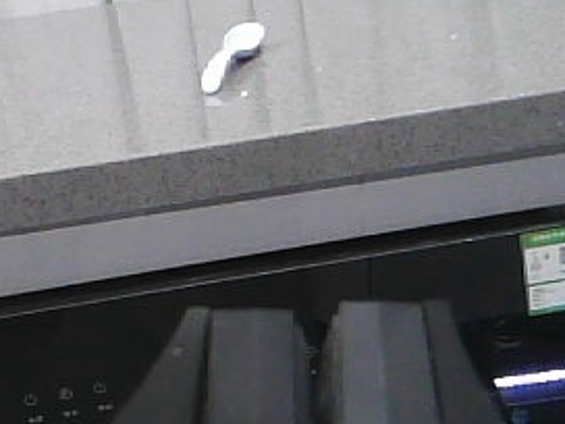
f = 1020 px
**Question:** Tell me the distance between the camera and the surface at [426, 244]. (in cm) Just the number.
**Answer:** 73.8

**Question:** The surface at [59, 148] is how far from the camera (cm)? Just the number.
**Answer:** 74.6

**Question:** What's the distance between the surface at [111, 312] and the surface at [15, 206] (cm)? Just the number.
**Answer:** 10.1

